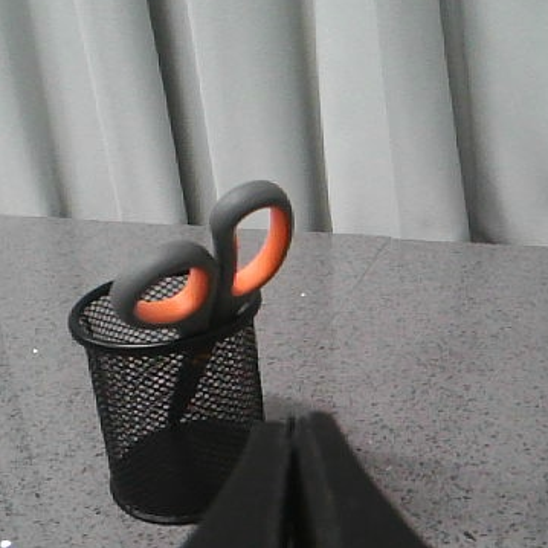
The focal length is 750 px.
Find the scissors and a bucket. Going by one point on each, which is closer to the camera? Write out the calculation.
Scissors: at (214, 258), depth ~ 28.8 cm
Bucket: at (176, 405), depth ~ 32.8 cm
Depths: 28.8 < 32.8
Closer: scissors
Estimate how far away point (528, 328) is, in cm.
50.2
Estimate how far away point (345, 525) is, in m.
0.081
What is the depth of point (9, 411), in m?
0.456
